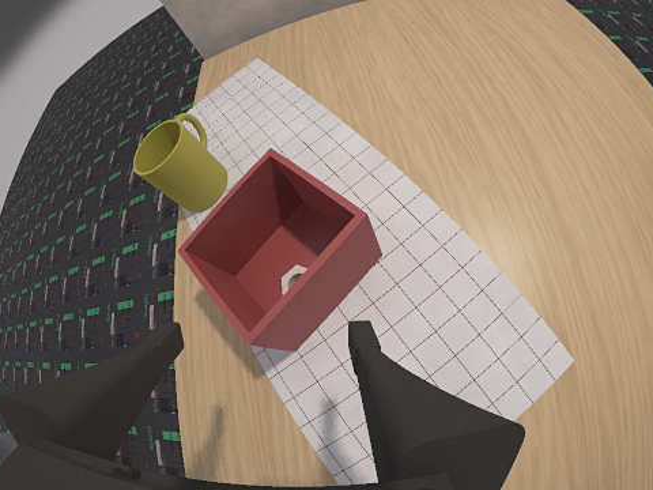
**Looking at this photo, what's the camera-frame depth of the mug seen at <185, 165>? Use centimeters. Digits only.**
30.6

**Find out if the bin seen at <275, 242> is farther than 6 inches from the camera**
yes

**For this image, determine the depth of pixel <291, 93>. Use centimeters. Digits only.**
40.4

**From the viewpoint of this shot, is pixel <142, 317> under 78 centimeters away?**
no

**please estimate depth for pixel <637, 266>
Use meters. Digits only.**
0.205

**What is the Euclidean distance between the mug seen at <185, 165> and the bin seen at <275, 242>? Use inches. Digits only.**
5.0

